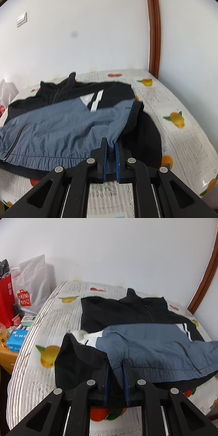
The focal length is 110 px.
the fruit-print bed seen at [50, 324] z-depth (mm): 277
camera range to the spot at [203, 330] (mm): 496
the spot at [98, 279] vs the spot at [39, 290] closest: spot at [39, 290]
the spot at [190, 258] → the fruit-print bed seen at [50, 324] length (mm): 870
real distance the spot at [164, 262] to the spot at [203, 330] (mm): 493
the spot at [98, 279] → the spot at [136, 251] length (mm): 265
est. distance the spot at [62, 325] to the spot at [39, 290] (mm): 329
